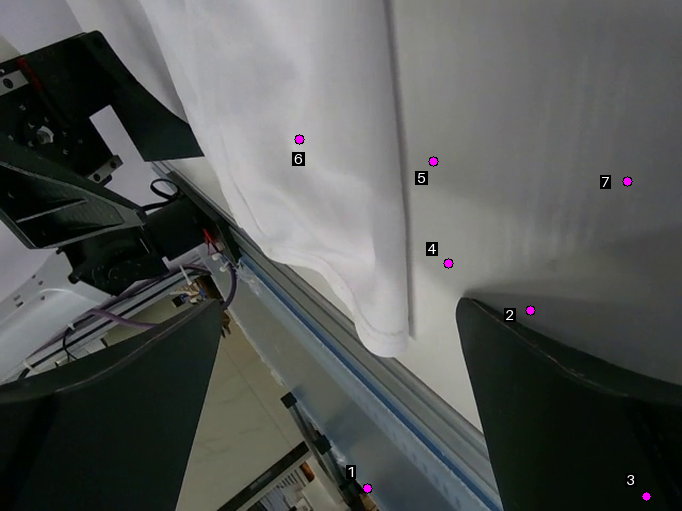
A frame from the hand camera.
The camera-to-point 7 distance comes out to eight centimetres.
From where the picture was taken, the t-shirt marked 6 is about seventeen centimetres away.
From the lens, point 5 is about twelve centimetres away.
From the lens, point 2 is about twelve centimetres away.
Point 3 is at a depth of six centimetres.
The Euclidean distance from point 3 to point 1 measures sixty-six centimetres.
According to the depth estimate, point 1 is sixty-four centimetres from the camera.
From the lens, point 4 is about fourteen centimetres away.
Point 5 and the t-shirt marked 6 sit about seven centimetres from each other.
